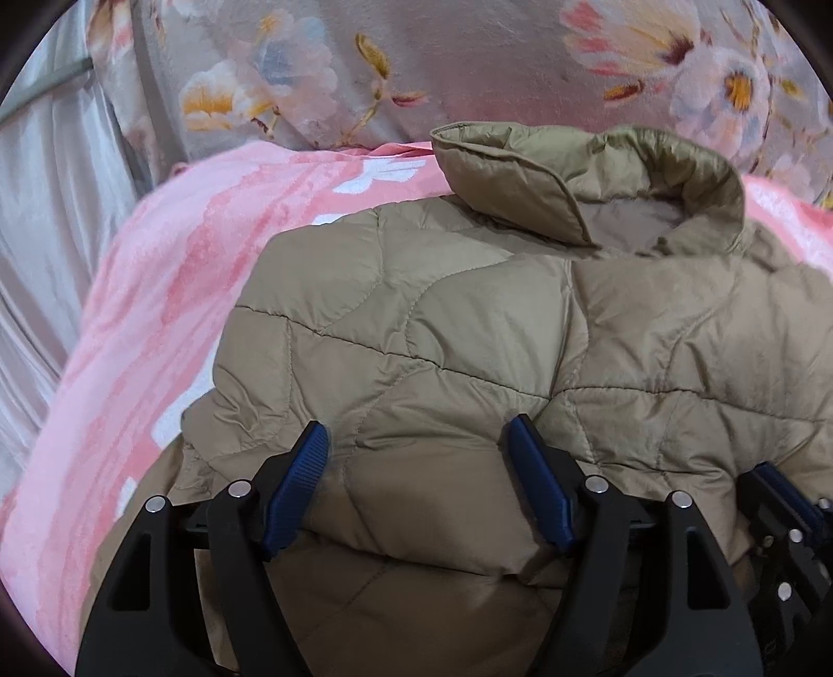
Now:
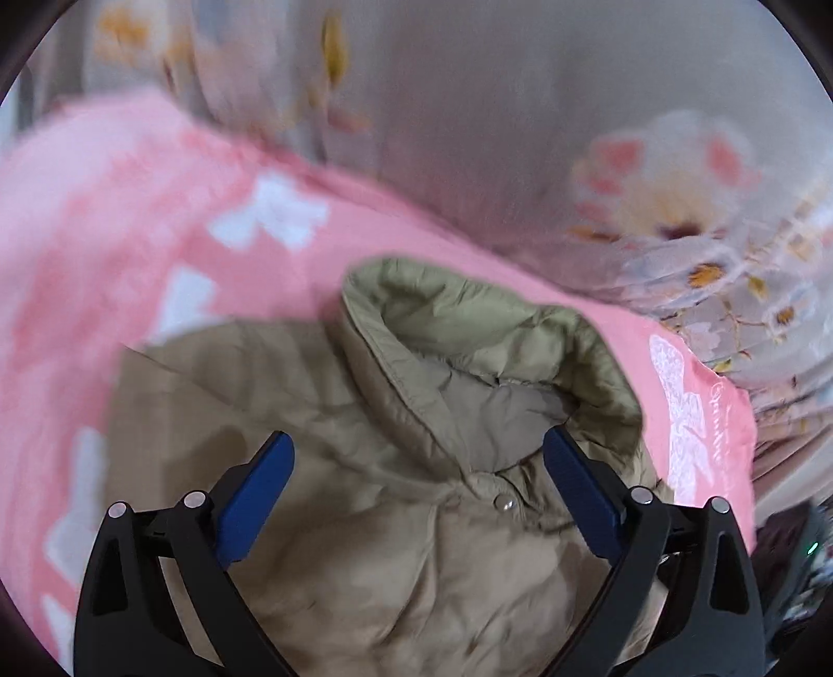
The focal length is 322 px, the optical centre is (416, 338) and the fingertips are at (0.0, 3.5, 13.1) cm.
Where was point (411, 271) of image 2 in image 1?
[481, 128]
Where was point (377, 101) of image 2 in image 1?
[420, 73]
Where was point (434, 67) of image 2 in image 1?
[437, 31]
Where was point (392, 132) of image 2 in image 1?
[444, 92]
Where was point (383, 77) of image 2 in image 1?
[414, 56]
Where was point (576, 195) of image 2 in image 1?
[585, 62]
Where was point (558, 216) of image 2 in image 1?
[589, 88]
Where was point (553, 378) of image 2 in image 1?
[649, 187]
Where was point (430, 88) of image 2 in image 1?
[445, 45]
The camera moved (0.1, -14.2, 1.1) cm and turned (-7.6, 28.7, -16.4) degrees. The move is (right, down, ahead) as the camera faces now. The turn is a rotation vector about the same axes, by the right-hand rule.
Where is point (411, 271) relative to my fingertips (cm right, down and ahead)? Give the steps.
In image 1: (481, 128)
Lens distortion: too large to triangulate
Depth by eye ≈ 17.8 cm
Right of the camera = (x − centre x) × depth ÷ focal length = (411 − 416) × 17.8 ÷ 322 = -0.3 cm
Down from the camera = (y − centre y) × depth ÷ focal length = (271 − 338) × 17.8 ÷ 322 = -3.7 cm
From the fingertips = (right, down, depth) − fingertips = (-0.3, -3.7, 17.8) − (0.0, 3.5, 13.1) = (-0.3, -7.2, 4.7) cm
Between the fingers? no
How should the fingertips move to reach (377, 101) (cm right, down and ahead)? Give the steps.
In image 1: (420, 73)
Lens distortion: too large to triangulate
Depth by eye ≈ 22.0 cm
Right of the camera ≈ -3.3 cm
Down from the camera ≈ -20.3 cm
From the fingertips = (right, down, depth) − fingertips = (-3.3, -20.3, 22.0) − (0.0, 3.5, 13.1) = (-3.3, -23.8, 8.9) cm
Between the fingers? no
